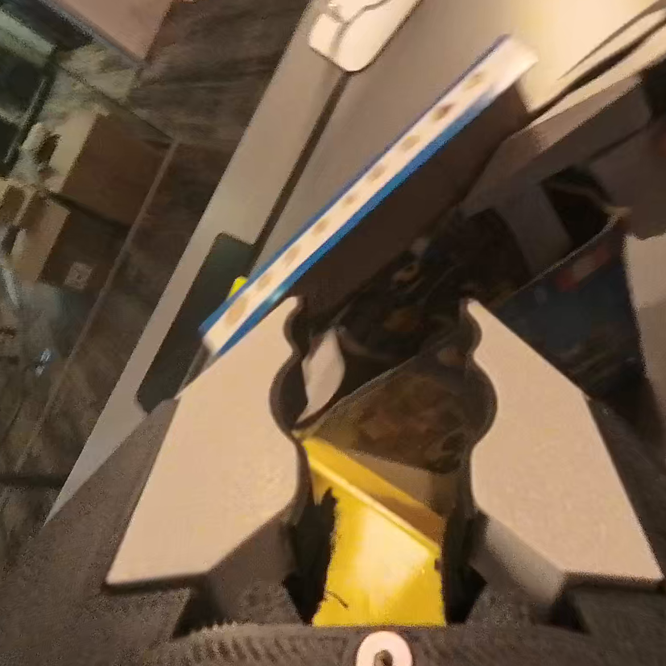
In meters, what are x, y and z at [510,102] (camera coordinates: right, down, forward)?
(0.061, -0.077, 0.151)

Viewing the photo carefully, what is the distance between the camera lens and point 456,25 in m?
0.452

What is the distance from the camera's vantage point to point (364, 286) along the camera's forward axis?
17.6cm

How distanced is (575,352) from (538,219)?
0.070m

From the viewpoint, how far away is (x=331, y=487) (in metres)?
0.371

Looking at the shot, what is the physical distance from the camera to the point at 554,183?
0.160 metres

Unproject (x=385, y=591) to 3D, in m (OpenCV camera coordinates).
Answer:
(0.039, 0.181, 0.309)

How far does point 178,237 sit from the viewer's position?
7.762 ft

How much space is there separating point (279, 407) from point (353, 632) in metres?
0.049

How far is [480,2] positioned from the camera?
0.440 metres

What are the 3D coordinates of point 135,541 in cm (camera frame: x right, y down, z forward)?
(-2.8, 3.0, 6.9)

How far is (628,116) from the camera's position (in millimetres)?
132

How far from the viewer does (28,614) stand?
62mm

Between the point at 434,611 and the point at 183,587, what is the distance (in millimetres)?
277

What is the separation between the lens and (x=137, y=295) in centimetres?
249.1
